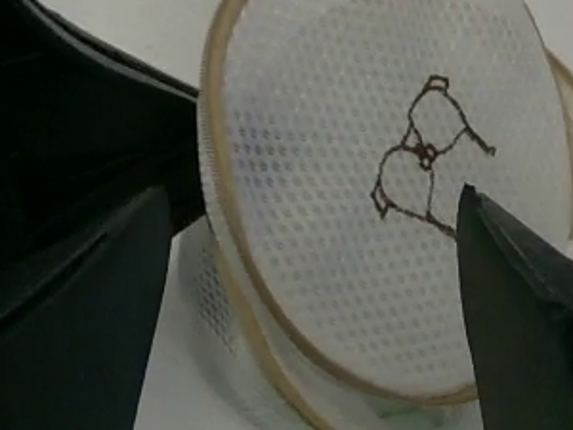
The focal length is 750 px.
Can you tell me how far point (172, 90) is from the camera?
0.648 feet

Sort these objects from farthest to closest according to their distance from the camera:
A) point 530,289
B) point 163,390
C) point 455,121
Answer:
point 163,390 → point 455,121 → point 530,289

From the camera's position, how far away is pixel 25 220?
0.181 metres

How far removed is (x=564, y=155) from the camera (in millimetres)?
268

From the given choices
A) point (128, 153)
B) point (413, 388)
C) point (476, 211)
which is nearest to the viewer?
point (476, 211)

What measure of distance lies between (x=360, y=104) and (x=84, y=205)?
0.090 metres

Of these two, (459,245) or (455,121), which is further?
(455,121)

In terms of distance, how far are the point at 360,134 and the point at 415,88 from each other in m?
0.028

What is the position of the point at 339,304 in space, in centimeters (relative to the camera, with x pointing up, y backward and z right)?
(-2.5, -22.2, 1.5)

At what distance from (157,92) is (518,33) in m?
0.142

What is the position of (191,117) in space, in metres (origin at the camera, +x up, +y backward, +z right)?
(0.027, -0.204, -0.025)

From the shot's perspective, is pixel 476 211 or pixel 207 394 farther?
pixel 207 394

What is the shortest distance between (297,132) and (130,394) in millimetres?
110

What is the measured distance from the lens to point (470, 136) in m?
0.254

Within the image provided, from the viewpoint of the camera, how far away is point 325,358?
0.715 feet

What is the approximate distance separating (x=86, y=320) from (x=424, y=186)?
15.7cm

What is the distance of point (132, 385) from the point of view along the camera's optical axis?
0.430 ft

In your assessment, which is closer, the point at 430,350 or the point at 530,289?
the point at 530,289

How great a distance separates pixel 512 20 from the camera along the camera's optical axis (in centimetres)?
26.2

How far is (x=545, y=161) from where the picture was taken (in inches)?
10.37

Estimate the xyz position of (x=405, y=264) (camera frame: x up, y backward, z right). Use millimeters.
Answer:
(-15, -236, 37)

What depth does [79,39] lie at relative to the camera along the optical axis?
0.187m

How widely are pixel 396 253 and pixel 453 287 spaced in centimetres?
2.3
